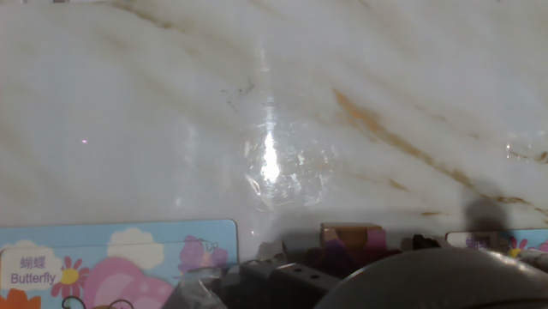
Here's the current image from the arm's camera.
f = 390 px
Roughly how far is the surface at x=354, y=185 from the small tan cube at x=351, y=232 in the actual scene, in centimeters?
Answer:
3.9 cm
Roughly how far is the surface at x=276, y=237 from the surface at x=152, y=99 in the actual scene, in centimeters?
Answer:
11.0 cm
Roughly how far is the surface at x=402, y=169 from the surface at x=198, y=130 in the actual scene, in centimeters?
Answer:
12.4 cm
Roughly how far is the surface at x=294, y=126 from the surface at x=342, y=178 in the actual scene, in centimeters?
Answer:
4.2 cm
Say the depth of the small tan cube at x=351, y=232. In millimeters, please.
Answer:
197 mm
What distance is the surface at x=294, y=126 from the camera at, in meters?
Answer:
0.232 m
